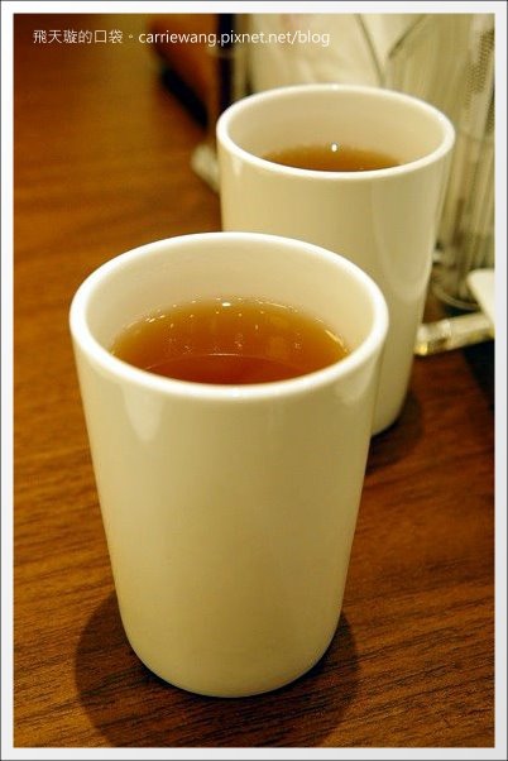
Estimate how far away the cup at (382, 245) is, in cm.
35.0
